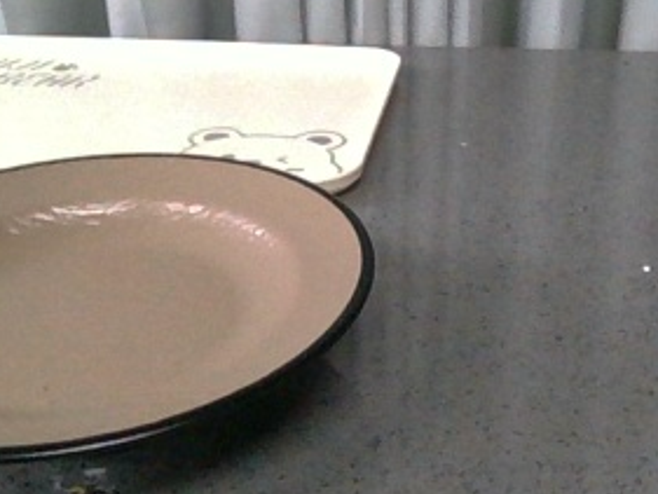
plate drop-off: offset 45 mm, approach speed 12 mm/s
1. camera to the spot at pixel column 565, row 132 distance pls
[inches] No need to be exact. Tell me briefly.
Looks like 25 inches.
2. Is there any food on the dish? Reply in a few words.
No, it's empty.
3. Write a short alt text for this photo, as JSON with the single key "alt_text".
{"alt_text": "An empty brown plate with a black rim on a dark speckled surface, in front of a cream board with a cartoon bear drawing"}
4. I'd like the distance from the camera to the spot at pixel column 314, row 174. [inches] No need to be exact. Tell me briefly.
22 inches.
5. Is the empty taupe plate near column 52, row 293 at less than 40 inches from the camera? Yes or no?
yes
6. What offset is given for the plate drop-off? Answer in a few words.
45 mm
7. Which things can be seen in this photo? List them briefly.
Plate, cream board with bear drawing, dark speckled surface, grey curtain
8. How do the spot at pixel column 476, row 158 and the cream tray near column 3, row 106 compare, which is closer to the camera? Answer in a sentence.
The spot at pixel column 476, row 158 is nearer.
